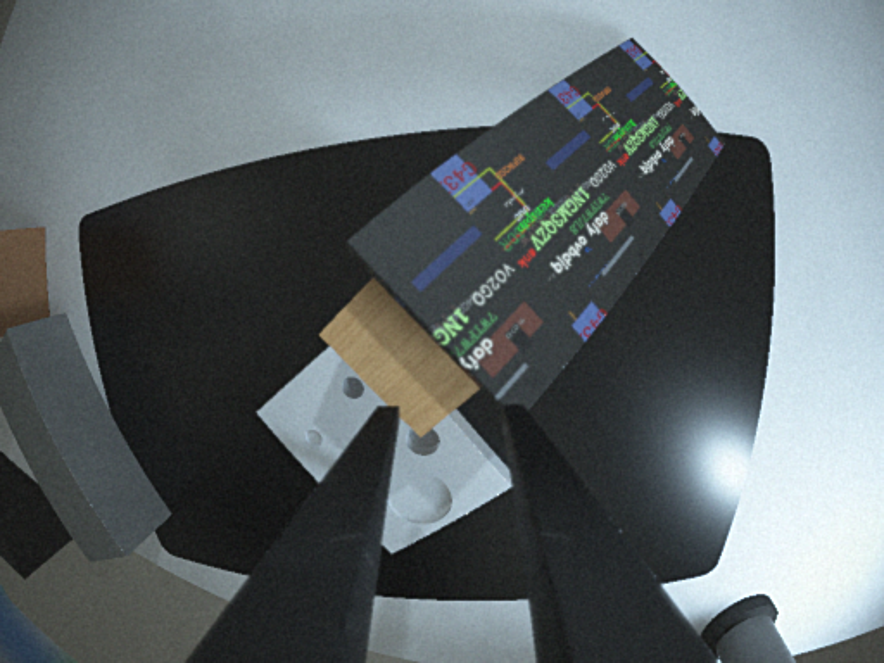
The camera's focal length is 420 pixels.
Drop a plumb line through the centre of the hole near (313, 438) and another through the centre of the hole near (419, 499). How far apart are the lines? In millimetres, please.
80
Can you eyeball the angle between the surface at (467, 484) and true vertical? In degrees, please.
90
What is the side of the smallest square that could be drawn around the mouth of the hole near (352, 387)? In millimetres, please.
14
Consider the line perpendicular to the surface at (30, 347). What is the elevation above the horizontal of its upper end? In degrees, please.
0
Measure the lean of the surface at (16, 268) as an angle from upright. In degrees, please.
0
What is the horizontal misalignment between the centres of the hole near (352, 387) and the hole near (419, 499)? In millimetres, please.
87
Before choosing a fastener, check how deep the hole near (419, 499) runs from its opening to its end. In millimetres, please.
4
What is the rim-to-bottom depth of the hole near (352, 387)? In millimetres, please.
11
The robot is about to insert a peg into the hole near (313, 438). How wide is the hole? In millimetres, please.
12
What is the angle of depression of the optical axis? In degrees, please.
76
